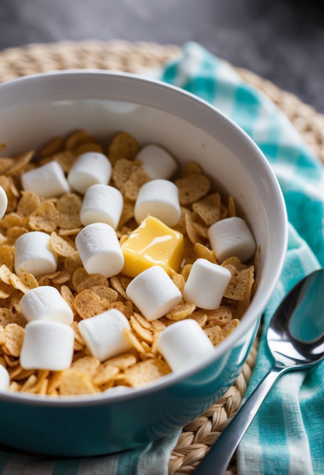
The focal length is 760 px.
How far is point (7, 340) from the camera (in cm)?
24.1
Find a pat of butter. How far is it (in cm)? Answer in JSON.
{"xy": [152, 248], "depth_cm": 27.0}
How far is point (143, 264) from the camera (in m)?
0.266
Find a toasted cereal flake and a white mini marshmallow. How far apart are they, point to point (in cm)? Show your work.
Toasted cereal flake: pixel (145, 371), depth ≈ 23.3 cm
White mini marshmallow: pixel (184, 344), depth ≈ 23.1 cm
Offset in the image plane ≈ 1.5 cm
Depth offset = 23.3 - 23.1 = 0.2 cm
Distance = sqrt(offset in the image plane^2 + depth offset^2) = sqrt(1.5^2 + 0.2^2) = 1.5 cm
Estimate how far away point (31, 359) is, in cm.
23.2
